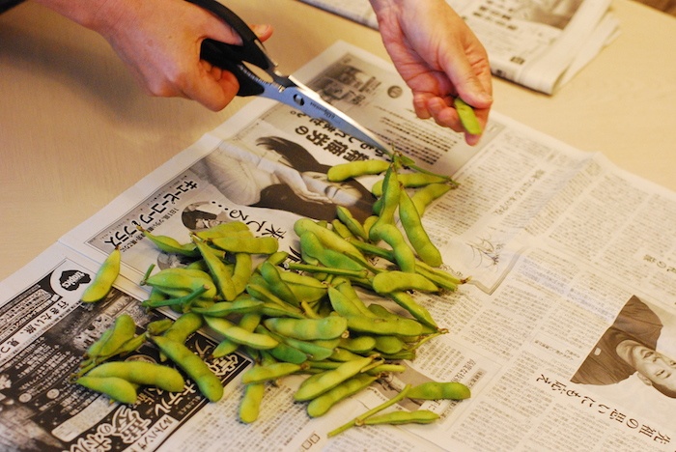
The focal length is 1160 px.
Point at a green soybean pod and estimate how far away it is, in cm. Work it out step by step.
Pixel: (142, 374)
Edge pixels: (89, 371), (184, 381)
Size in pixels = √((184 - 89)² + (381 - 371)²) = 96 px
Actual size ≈ 5.5 cm
Distance = focal length · actual size / size in pixels = 1160 · 5.5 / 96 = 66.5 cm
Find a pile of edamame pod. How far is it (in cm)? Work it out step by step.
Pixel: (293, 304)
Edge pixels: (72, 377), (464, 281)
Size in pixels = √((464 - 72)² + (377 - 281)²) = 404 px
Actual size ≈ 24.3 cm
Distance = focal length · actual size / size in pixels = 1160 · 24.3 / 404 = 69.8 cm
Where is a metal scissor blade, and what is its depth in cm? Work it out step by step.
Pixel: (322, 111)
Edge pixels: (264, 83), (390, 151)
Size in pixels = √((390 - 264)² + (151 - 83)²) = 143 px
Actual size ≈ 9.9 cm
Distance = focal length · actual size / size in pixels = 1160 · 9.9 / 143 = 80.3 cm
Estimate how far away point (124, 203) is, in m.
0.781
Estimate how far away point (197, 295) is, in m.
0.690
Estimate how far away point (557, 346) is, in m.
0.732
